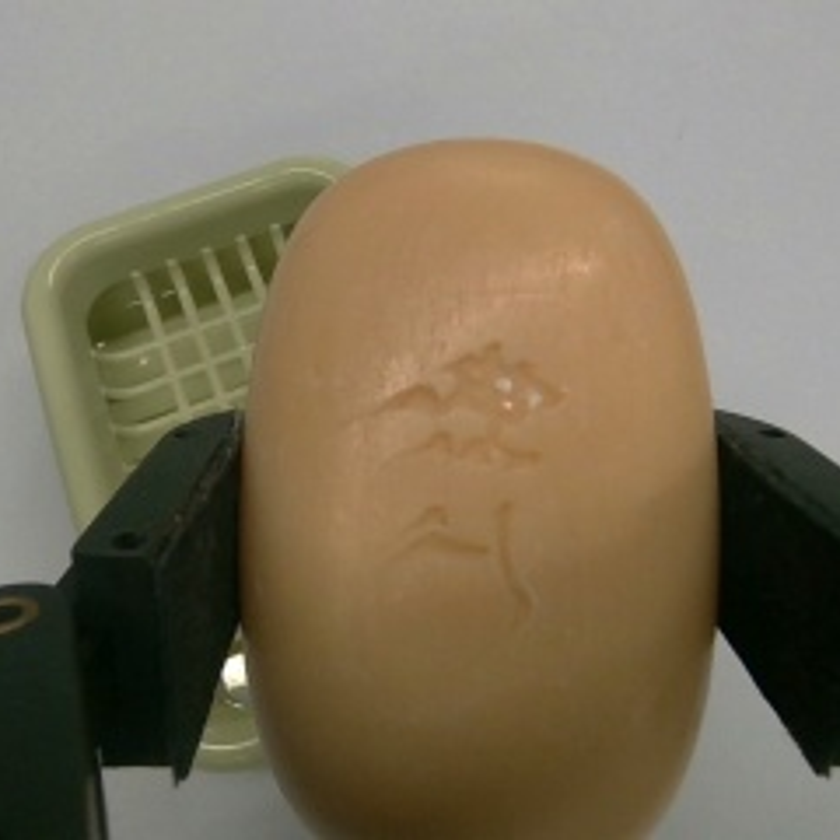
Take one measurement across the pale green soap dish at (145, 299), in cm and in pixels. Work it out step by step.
Physical size ≈ 8.3 cm
Edge pixels: (44, 403), (341, 174)
Size in the image = √((341 − 44)² + (403 − 174)²) = 375 px
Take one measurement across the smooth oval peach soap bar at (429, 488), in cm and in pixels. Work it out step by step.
Physical size ≈ 5.2 cm
Edge pixels: (246, 488), (715, 488)
Size in the image = 715 − 246 = 469 px
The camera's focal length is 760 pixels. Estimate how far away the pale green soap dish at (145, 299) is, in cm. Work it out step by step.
Distance from the camera = focal length × physical size / size in the image = 760 × 8.3 / 375 = 16.8 cm
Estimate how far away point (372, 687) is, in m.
0.075
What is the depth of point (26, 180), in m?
0.215
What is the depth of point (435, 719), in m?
0.075
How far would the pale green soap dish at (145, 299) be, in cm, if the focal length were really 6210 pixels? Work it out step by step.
Distance from the camera = focal length × physical size / size in the image = 6210 × 8.3 / 375 = 137.4 cm
